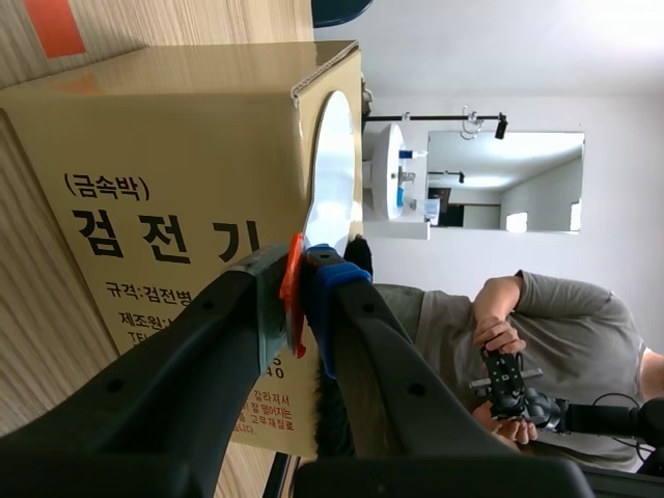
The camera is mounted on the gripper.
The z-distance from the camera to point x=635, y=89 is 208.2 cm.
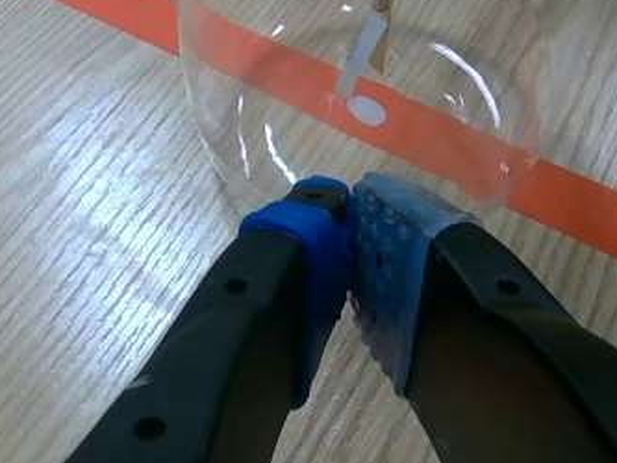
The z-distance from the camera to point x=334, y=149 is 19.9 cm.
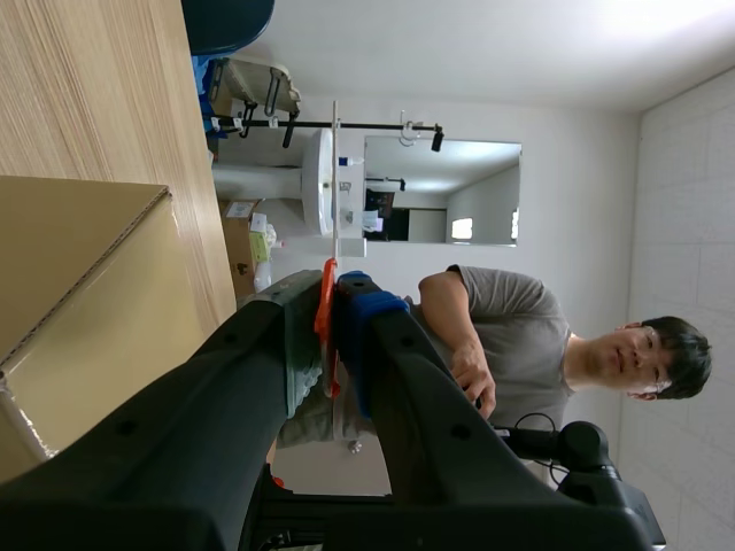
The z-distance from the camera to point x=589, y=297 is 247.0 cm.
